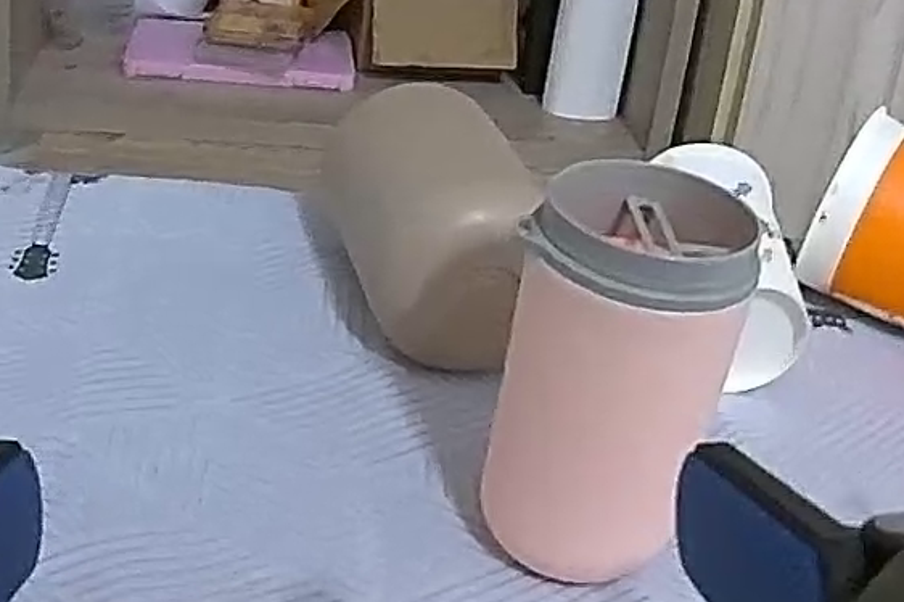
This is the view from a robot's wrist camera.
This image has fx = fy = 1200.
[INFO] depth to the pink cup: 290 mm
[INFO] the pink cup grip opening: 58 mm
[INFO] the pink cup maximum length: 120 mm
